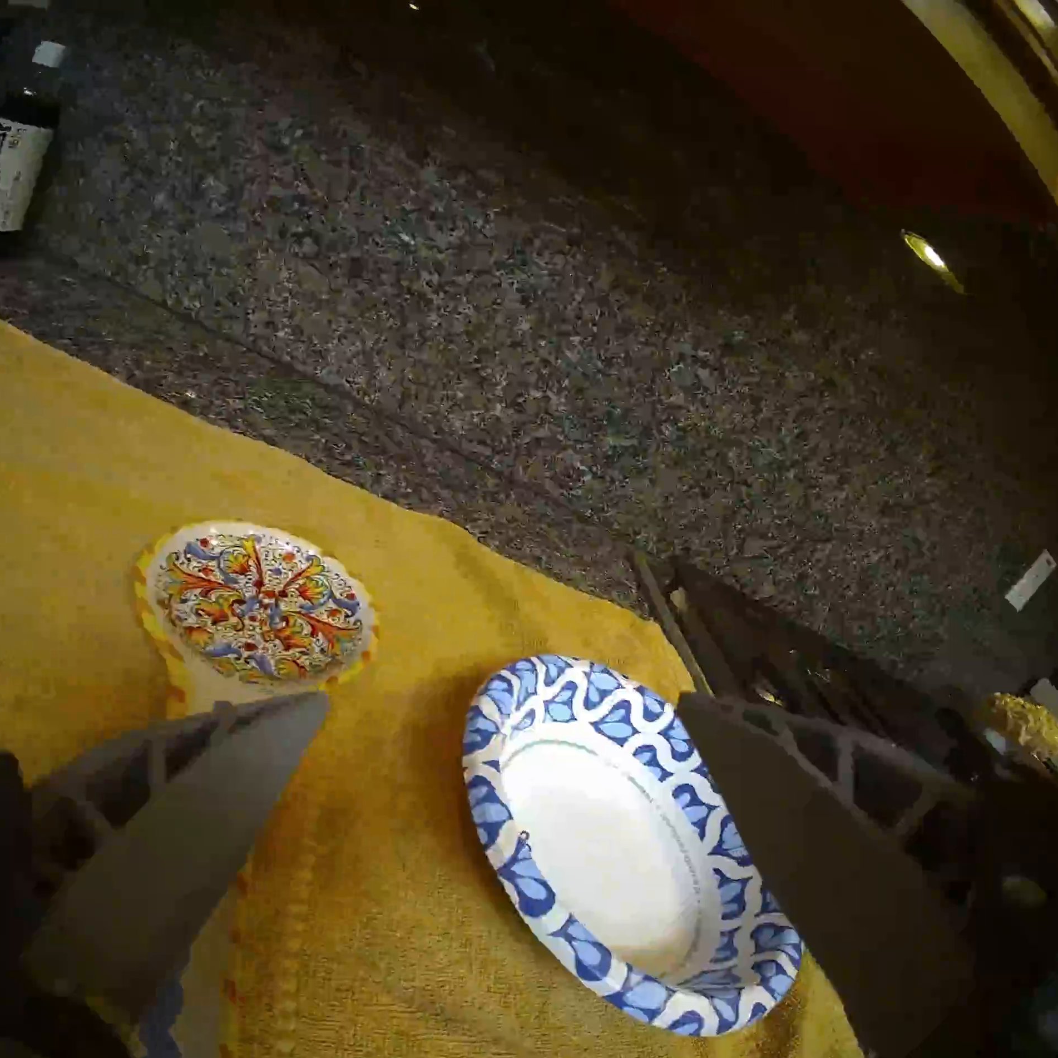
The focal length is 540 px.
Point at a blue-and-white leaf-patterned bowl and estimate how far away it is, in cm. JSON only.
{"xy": [615, 848], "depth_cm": 25.4}
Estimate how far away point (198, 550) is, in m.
0.249
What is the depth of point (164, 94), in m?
0.398
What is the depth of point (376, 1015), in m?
0.146
